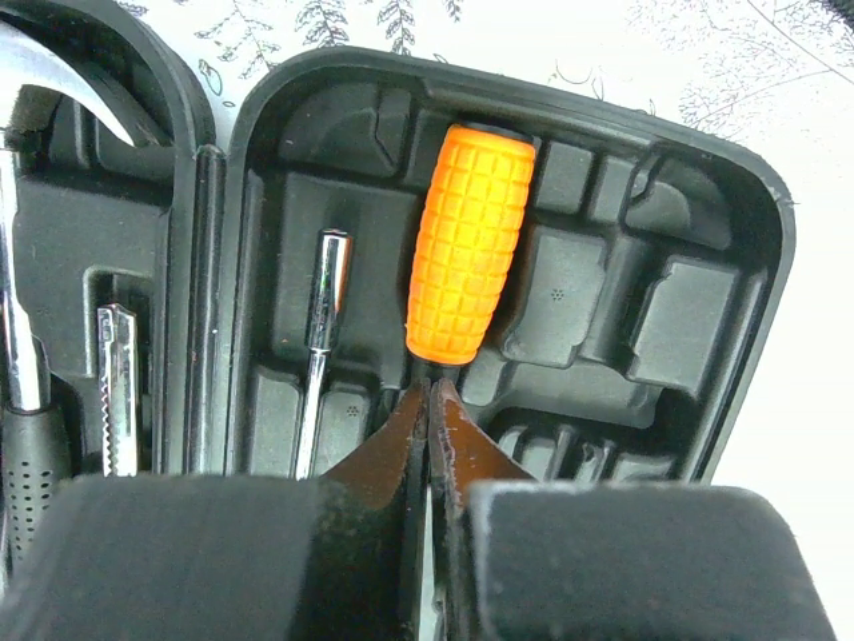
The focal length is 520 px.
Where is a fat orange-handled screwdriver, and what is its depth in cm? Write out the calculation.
Pixel: (485, 167)
Edge pixels: (435, 363), (494, 130)
Size in pixels = sqrt((494 - 435)^2 + (363 - 130)^2) = 240 px
Real size ≈ 5.2 cm
Distance from the camera = focal length * real size / size in pixels = 520 * 5.2 / 240 = 11.3 cm
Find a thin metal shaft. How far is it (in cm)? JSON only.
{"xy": [334, 250], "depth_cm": 12.2}
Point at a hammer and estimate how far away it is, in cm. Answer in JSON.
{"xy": [36, 76], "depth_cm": 10.5}
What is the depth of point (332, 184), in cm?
12.2
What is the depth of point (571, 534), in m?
0.032
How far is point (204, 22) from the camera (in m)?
0.117
